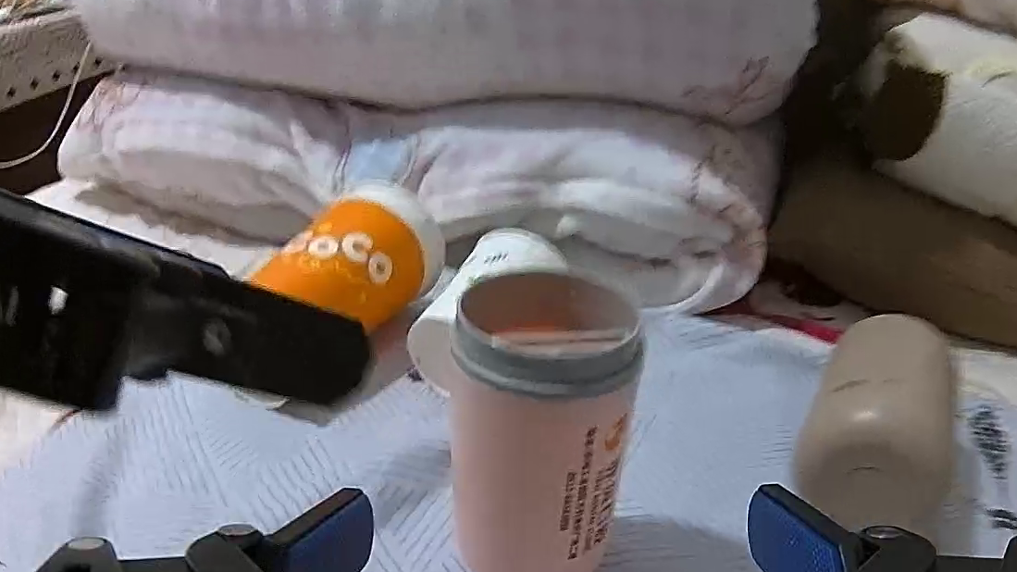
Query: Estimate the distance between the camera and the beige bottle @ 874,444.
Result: about 10.1 inches
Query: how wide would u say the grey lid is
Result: about 2.2 inches
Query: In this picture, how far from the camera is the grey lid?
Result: about 7.6 inches
